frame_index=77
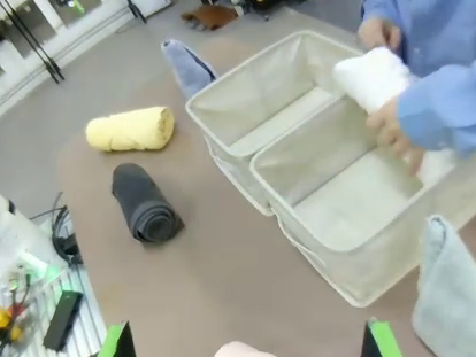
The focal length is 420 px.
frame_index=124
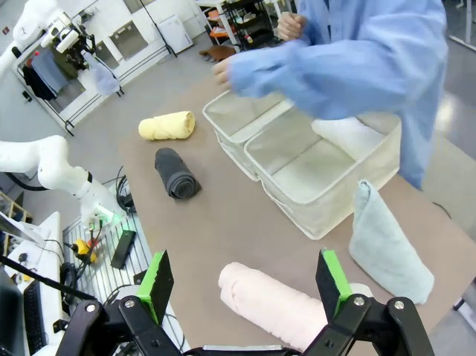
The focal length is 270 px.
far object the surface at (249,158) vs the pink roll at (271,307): The surface at (249,158)
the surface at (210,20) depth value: 121.2 in
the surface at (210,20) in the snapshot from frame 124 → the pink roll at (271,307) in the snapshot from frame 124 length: 140.8 in
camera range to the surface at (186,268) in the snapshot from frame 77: 26.7 in
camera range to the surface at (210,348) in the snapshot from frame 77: 22.3 in
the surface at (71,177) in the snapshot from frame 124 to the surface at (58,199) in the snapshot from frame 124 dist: 96.7 in
